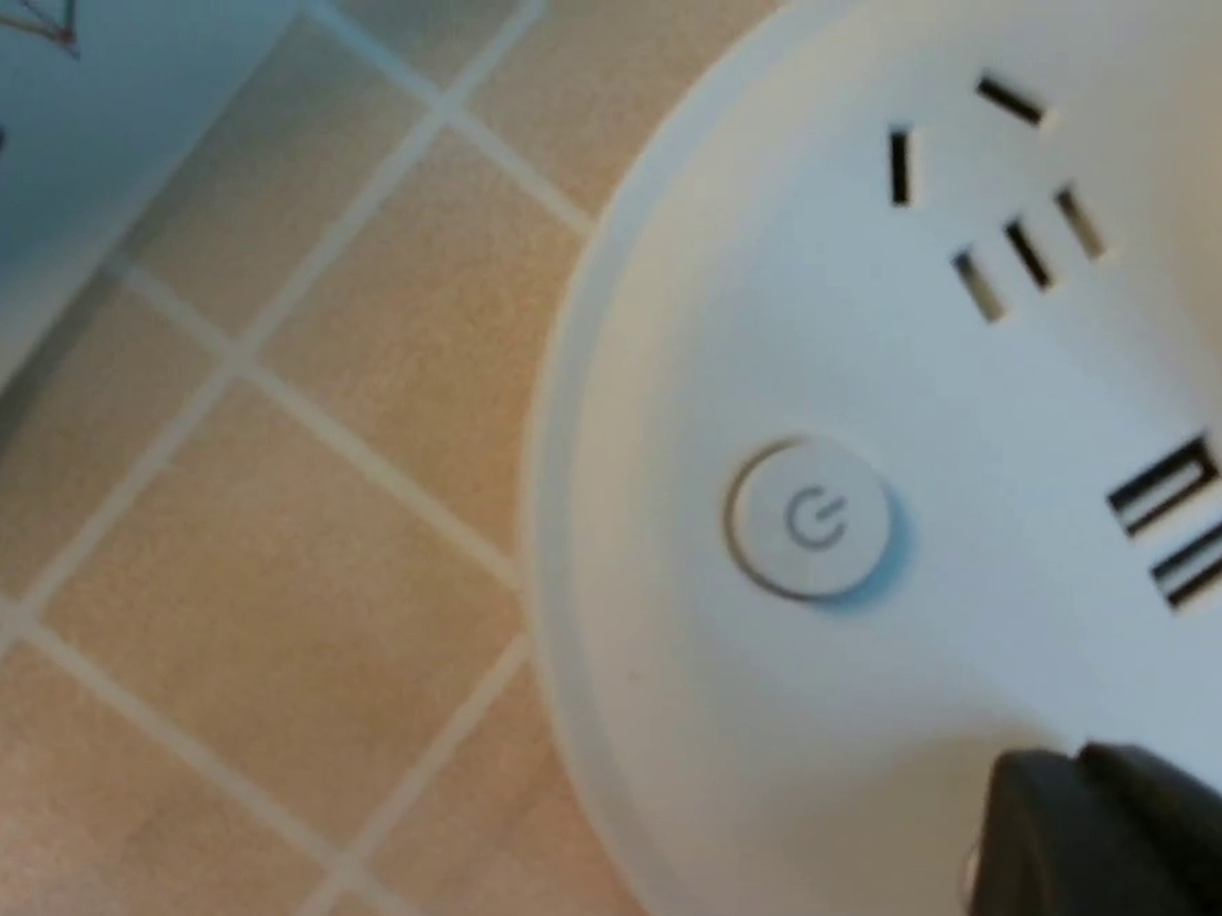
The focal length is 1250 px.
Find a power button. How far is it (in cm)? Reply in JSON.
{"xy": [808, 500], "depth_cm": 11.3}
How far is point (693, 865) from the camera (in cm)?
11.6
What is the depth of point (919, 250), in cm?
11.6
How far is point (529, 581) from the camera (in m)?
0.118
